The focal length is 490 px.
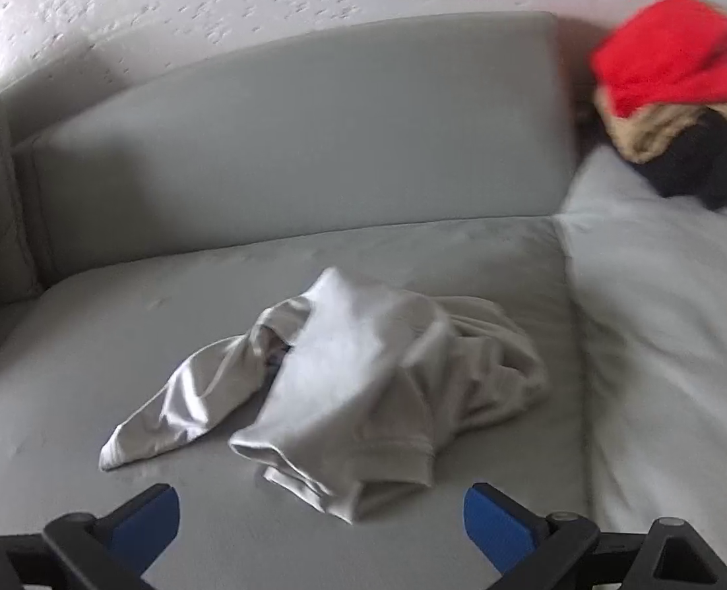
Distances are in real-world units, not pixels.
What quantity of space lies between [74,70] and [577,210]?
2.969 feet

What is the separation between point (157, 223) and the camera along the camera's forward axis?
2.402 feet

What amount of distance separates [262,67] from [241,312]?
0.36 m

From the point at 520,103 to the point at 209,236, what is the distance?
1.555 ft

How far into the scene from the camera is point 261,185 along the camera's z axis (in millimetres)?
677

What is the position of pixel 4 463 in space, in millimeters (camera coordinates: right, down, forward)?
(-372, 160, 394)

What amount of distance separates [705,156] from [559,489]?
1.207 ft

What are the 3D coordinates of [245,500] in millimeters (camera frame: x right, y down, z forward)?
(-80, 139, 310)

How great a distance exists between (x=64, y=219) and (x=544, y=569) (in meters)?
0.93

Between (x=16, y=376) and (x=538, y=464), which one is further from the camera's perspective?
(x=16, y=376)

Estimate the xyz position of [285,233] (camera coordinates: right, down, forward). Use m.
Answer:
(-0.107, -0.087, 0.687)

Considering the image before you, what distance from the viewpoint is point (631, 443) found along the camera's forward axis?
27.9 centimetres

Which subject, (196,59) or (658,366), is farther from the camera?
(196,59)

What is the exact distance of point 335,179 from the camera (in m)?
0.65

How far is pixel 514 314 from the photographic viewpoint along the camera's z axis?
0.43 metres

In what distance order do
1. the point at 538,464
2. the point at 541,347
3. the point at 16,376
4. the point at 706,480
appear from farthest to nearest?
1. the point at 16,376
2. the point at 541,347
3. the point at 538,464
4. the point at 706,480

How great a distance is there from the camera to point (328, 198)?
0.66 meters

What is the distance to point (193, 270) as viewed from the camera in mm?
614

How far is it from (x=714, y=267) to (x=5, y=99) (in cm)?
124.4

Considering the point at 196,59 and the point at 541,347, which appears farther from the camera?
the point at 196,59

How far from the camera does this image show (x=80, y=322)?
0.59 m

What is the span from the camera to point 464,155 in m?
0.60

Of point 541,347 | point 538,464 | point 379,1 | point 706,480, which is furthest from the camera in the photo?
point 379,1
